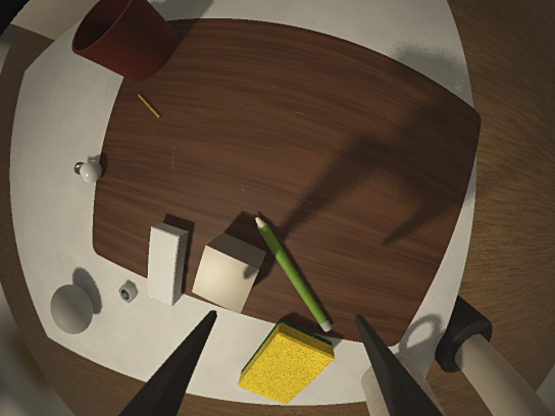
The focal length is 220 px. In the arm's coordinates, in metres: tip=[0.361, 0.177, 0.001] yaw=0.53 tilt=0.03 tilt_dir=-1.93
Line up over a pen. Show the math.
Pen: pixel (292, 273)
Going straight down, the gripper lands at: (289, 276)
Error right in the picture ≈ 0.003 m
Error up in the picture ≈ 0.003 m
Picture right, in the arm's axes = (cos(yaw), sin(yaw)) = (cos(0.53), sin(0.53)) = (0.863, 0.506)
Picture up, in the arm's axes = (-sin(yaw), cos(yaw)) = (-0.506, 0.863)
Move = error right * picture right + error up * picture up = 0.003 * (0.863, 0.506) + 0.003 * (-0.506, 0.863) = (0.001, 0.004) m
Target = tip + move = (0.361, 0.177) + (0.001, 0.004) = (0.362, 0.181) m
Distance to move = sqrt(0.001^2 + 0.004^2) = 0.004 m
Already lined up (within 0.02 m)? 0.004 < 0.02, so yes
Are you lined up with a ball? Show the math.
Ball: pixel (71, 309)
Going straight down, the gripper lands at: (289, 276)
Error right in the picture ≈ -0.260 m
Error up in the picture ≈ -0.053 m
Picture right, in the arm's axes = (cos(yaw), sin(yaw)) = (cos(0.53), sin(0.53)) = (0.863, 0.506)
Picture up, in the arm's axes = (-sin(yaw), cos(yaw)) = (-0.506, 0.863)
Move = error right * picture right + error up * picture up = -0.260 * (0.863, 0.506) + (-0.053) * (-0.506, 0.863) = (-0.198, -0.177) m
Target = tip + move = (0.361, 0.177) + (-0.198, -0.177) = (0.163, 0.000) m
Distance to move = sqrt((-0.198)^2 + (-0.177)^2) = 0.266 m
Lined up (within 0.02 m)? 0.266 >= 0.02, so no
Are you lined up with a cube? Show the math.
Cube: pixel (228, 271)
Going straight down, the gripper lands at: (289, 276)
Error right in the picture ≈ -0.043 m
Error up in the picture ≈ 0.016 m
Picture right, in the arm's axes = (cos(yaw), sin(yaw)) = (cos(0.53), sin(0.53)) = (0.863, 0.506)
Picture up, in the arm's axes = (-sin(yaw), cos(yaw)) = (-0.506, 0.863)
Move = error right * picture right + error up * picture up = -0.043 * (0.863, 0.506) + 0.016 * (-0.506, 0.863) = (-0.045, -0.008) m
Target = tip + move = (0.361, 0.177) + (-0.045, -0.008) = (0.316, 0.169) m
Distance to move = sqrt((-0.045)^2 + (-0.008)^2) = 0.046 m
Lined up (within 0.02 m)? 0.046 >= 0.02, so no
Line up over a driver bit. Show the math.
Driver bit: pixel (151, 108)
Going straight down, the gripper lands at: (289, 276)
Error right in the picture ≈ -0.136 m
Error up in the picture ≈ 0.154 m
Picture right, in the arm's axes = (cos(yaw), sin(yaw)) = (cos(0.53), sin(0.53)) = (0.863, 0.506)
Picture up, in the arm's axes = (-sin(yaw), cos(yaw)) = (-0.506, 0.863)
Move = error right * picture right + error up * picture up = -0.136 * (0.863, 0.506) + 0.154 * (-0.506, 0.863) = (-0.195, 0.064) m
Target = tip + move = (0.361, 0.177) + (-0.195, 0.064) = (0.166, 0.241) m
Distance to move = sqrt((-0.195)^2 + 0.064^2) = 0.205 m
Already lined up (within 0.02 m)? 0.205 >= 0.02, so no
